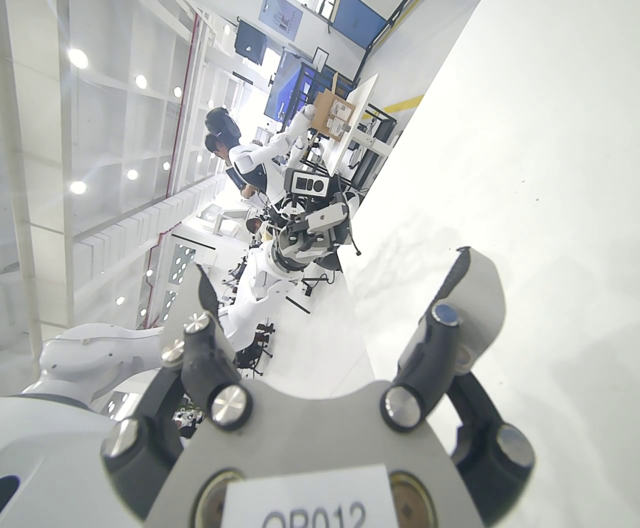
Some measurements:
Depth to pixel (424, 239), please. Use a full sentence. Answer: The depth at pixel (424, 239) is 0.3 m.
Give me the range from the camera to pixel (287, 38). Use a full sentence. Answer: The estimated depth of pixel (287, 38) from the camera is 4.0 m.
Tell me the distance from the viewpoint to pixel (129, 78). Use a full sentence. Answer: The camera sees pixel (129, 78) at a depth of 3.3 m.
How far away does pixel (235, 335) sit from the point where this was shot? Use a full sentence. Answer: Along the camera's viewing axis, pixel (235, 335) is 0.5 m out.
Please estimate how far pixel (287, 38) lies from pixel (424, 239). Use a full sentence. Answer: Pixel (287, 38) and pixel (424, 239) sit about 5.3 m from each other.
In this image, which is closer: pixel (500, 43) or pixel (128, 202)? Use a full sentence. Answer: Comparing how far pixel (500, 43) and pixel (128, 202) are from the camera, the nearer is pixel (500, 43).
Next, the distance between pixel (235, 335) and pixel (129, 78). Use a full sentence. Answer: The estimated distance from pixel (129, 78) to pixel (235, 335) is 4.8 m.
